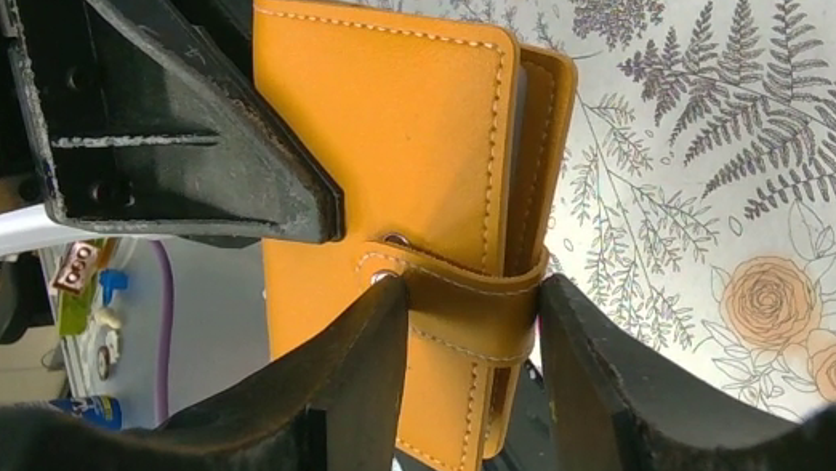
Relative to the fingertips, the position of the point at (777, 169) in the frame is higher.
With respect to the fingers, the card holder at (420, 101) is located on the left.
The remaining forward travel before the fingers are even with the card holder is 2 cm.
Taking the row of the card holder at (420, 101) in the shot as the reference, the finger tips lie below it.
